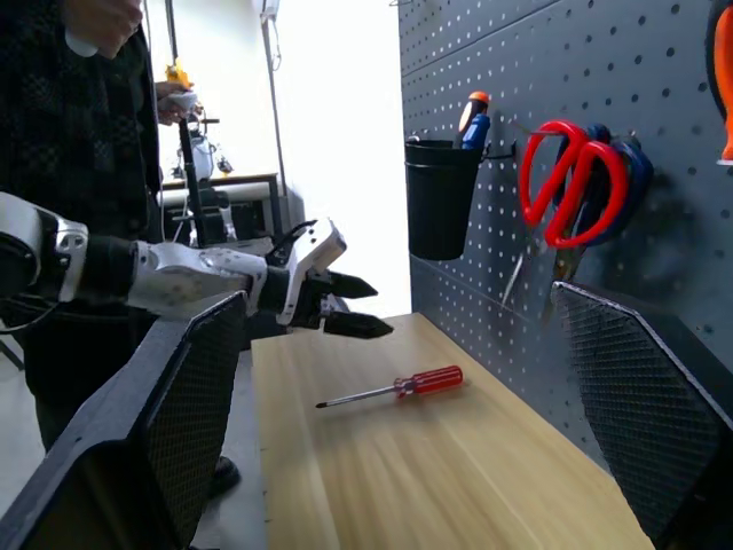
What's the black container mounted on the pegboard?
It's a small black cup holding tools.
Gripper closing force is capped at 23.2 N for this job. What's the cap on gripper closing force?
The closing force is capped at 23.2 N.
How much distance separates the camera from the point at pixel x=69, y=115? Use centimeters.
approximately 69.2 cm
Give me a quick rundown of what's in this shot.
A wrist or gripper view of a wooden work surface beside a dark pegboard with hanging tools, with a second robot arm reaching in from the left and someone standing behind it.
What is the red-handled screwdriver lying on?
the wooden work surface
